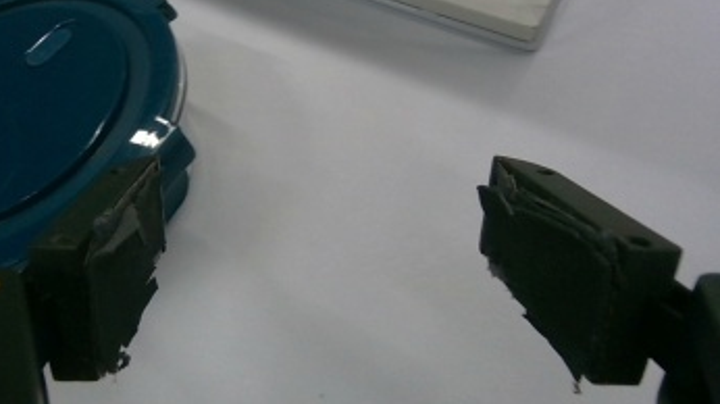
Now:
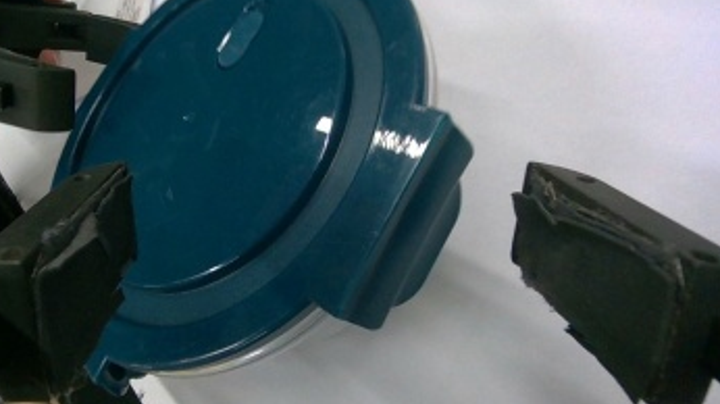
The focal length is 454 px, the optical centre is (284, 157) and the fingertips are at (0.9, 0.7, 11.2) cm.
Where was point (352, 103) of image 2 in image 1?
[123, 110]
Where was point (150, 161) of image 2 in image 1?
out of view
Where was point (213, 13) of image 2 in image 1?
[29, 21]
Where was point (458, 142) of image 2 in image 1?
[185, 146]
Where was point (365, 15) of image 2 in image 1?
[146, 53]
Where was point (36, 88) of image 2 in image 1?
out of view
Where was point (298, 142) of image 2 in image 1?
[77, 129]
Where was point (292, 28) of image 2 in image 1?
[92, 48]
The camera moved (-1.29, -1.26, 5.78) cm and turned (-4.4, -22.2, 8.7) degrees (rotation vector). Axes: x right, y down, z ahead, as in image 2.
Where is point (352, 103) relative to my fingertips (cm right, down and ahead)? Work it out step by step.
In image 1: (123, 110)
Lens distortion: small
With the camera's turn undone = (123, 110) rotated by (4.4, 22.2, -8.7) degrees = (297, 89)
Shift in x = 297 - 352 = -55 px
Pixels from centre = 297 - 284 = 13 px
Depth = (focal length * move right - pixels from centre * move ahead) / shift = (454 * (-1.29) - 13 * 5.78) / (-55) = (-585.66 - 75.14) / (-55) = -660.8 / (-55) = 12.0 cm
Right of the camera = (x - centre x) * depth / focal length = (352 - 284) * 12.0 / 454 = 1.8 cm
Down from the camera = (y - centre y) * depth / focal length = (103 - 157) * 12.0 / 454 = -1.4 cm
From the fingertips = (right, down, depth) - fingertips = (1.8, -1.4, 12.0) - (0.9, 0.7, 11.2) = (0.9, -2.1, 0.8) cm
Between the fingers? maybe
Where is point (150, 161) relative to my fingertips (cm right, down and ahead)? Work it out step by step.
In image 1: out of view, so can't triangulate
Estimated depth ~ 14.7 cm
Right of the camera = (x - centre x) * depth / focal length = (150 - 284) * 14.7 / 454 = -4.3 cm
Down from the camera = (y - centre y) * depth / focal length = (161 - 157) * 14.7 / 454 = 0.1 cm
From the fingertips = (right, down, depth) - fingertips = (-4.3, 0.1, 14.7) - (0.9, 0.7, 11.2) = (-5.2, -0.6, 3.5) cm
Between the fingers? no
